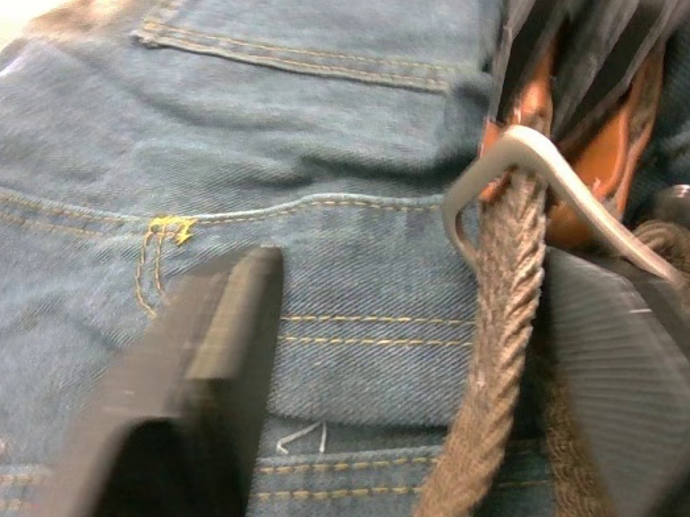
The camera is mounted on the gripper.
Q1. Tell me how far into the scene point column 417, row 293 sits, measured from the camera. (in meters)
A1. Estimated at 0.133 m.

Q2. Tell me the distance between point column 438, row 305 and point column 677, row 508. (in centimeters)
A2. Around 7.4 cm, point to point.

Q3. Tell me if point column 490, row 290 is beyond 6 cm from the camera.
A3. yes

